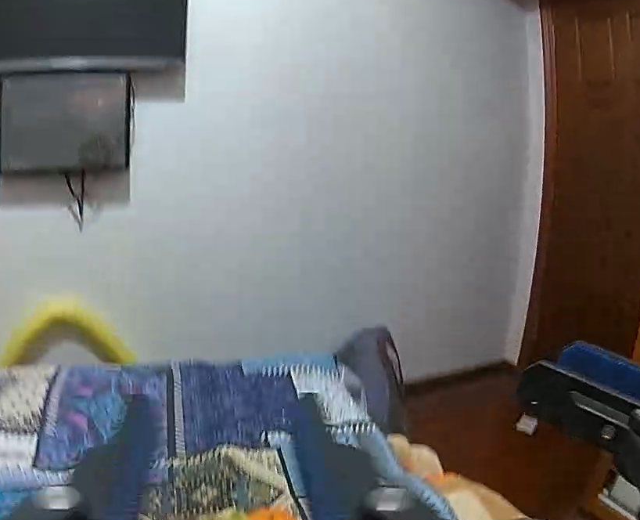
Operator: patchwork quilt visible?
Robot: Yes
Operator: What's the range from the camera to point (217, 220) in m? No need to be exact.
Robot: 1.5 metres
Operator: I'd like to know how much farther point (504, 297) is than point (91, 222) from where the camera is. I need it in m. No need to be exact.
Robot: 1.0 metres
